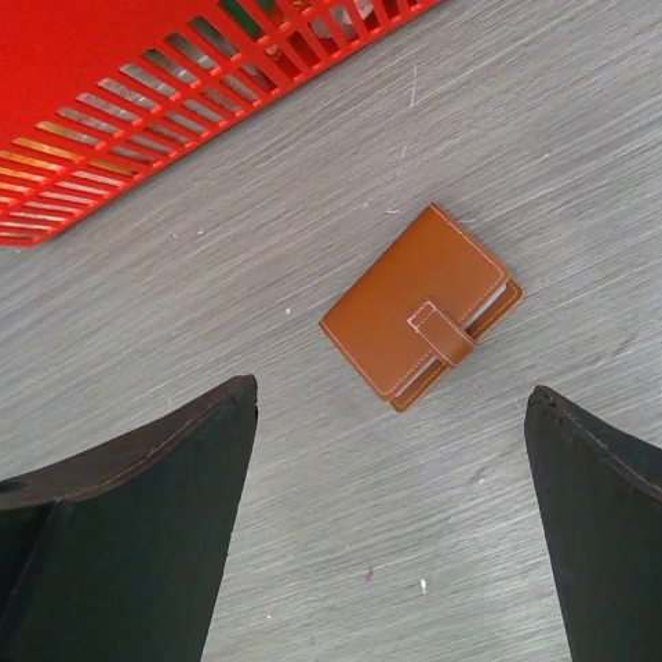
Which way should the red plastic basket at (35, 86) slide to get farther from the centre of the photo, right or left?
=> left
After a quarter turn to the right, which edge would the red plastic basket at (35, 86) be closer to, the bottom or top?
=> top
